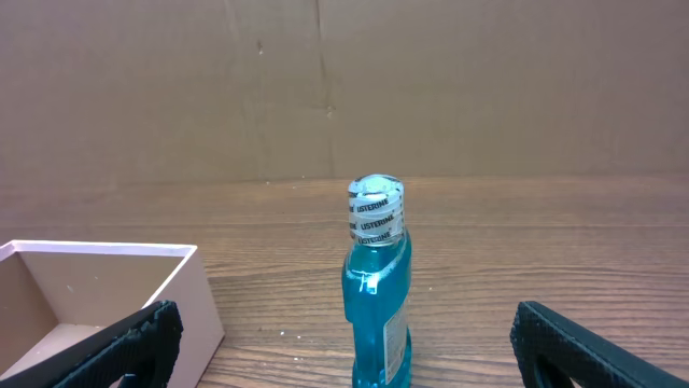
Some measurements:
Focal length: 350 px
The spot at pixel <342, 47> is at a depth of 53.9 cm.
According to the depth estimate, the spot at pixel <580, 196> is 51.1 cm from the camera.
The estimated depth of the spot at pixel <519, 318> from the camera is 9.1 cm.
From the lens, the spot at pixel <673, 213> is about 45.2 cm away.
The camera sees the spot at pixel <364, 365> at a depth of 21.7 cm.
